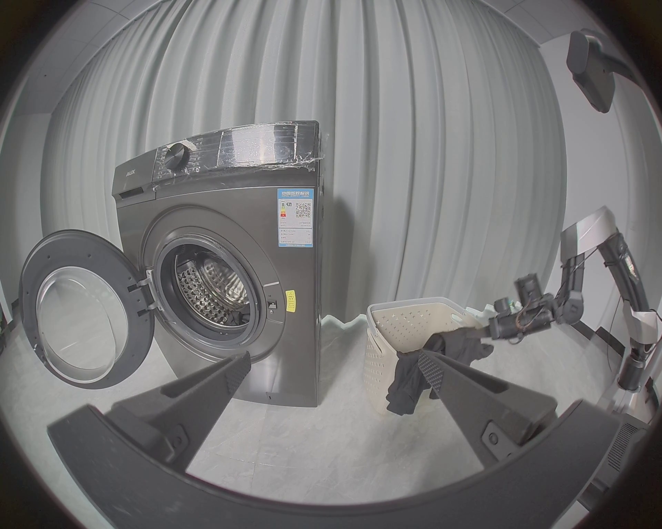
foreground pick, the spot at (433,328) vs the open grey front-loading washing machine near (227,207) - The open grey front-loading washing machine near (227,207).
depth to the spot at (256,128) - 26.7 cm.
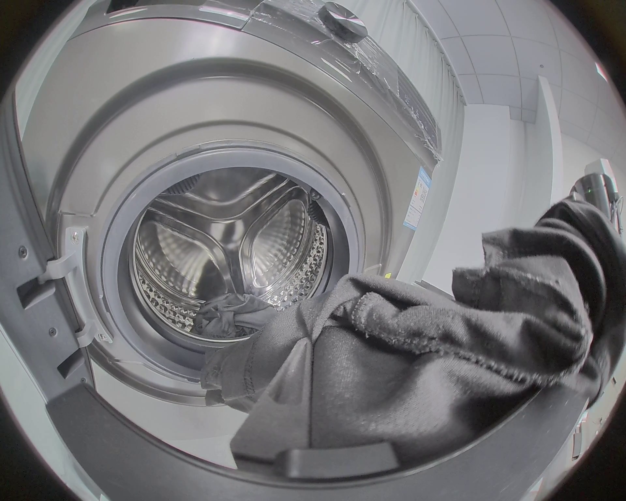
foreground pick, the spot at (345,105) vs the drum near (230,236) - The spot at (345,105).
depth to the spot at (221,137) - 11.2 cm.
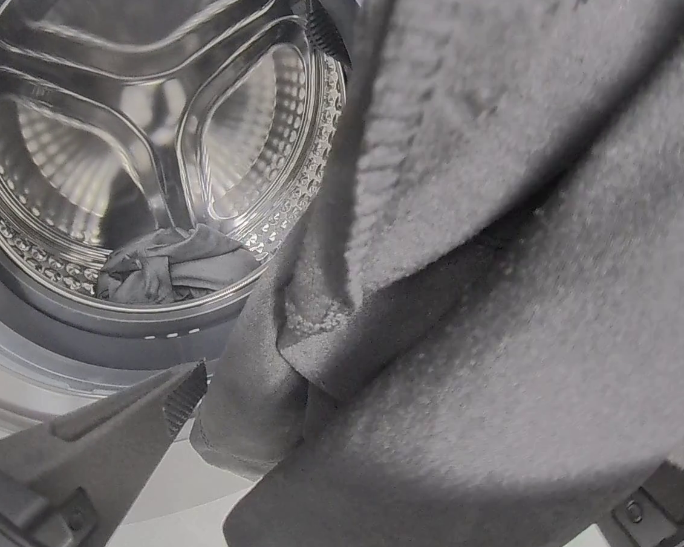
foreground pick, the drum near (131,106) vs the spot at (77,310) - The spot at (77,310).
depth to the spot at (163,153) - 36.7 cm.
